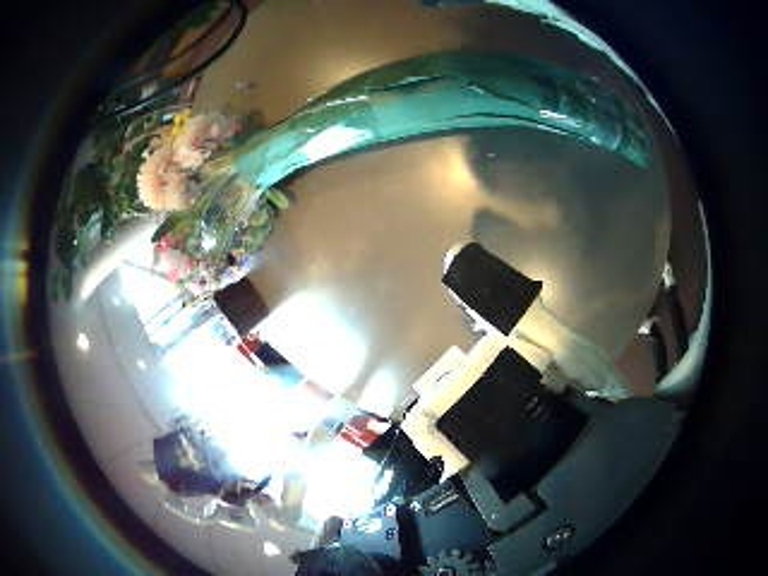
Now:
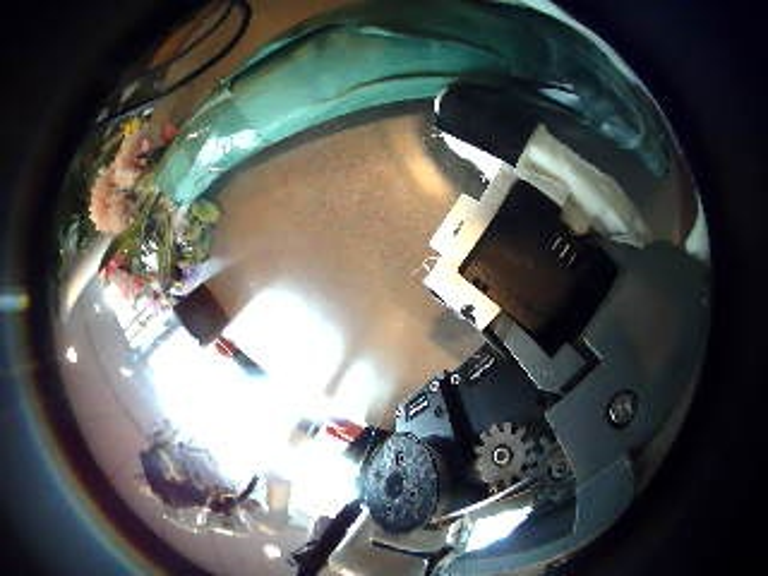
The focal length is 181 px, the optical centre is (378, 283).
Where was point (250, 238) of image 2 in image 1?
[318, 227]
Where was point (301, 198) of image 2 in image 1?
[383, 190]
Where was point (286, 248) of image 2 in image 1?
[359, 234]
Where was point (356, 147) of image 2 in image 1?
[438, 154]
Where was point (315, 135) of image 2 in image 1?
[403, 141]
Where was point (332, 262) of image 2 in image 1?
[405, 246]
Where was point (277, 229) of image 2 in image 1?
[352, 217]
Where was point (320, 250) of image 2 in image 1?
[395, 235]
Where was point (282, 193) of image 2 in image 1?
[364, 186]
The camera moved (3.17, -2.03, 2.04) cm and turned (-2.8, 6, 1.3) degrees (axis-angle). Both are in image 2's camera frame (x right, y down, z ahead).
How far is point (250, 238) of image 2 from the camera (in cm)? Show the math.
Same point in image 1: (318, 227)
Lens distortion: too large to triangulate
Estimated depth ~ 12.4 cm
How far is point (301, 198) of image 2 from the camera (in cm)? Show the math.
Same point in image 1: (383, 190)
Lens distortion: too large to triangulate
Estimated depth ~ 8.6 cm
